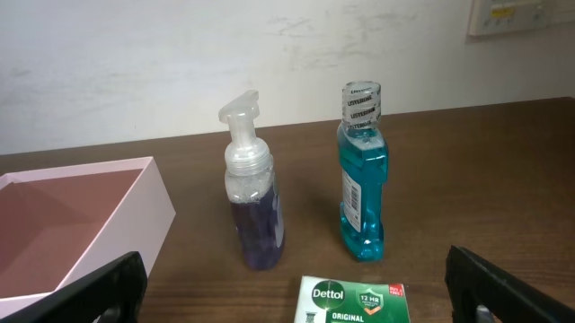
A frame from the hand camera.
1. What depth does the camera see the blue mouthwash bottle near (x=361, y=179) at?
24.4 cm
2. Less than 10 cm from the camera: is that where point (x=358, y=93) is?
no
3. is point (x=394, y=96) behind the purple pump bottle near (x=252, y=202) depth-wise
yes
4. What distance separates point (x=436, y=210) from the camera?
35.0 cm
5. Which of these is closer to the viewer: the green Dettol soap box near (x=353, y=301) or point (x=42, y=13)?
the green Dettol soap box near (x=353, y=301)
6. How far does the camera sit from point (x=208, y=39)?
54.4 cm
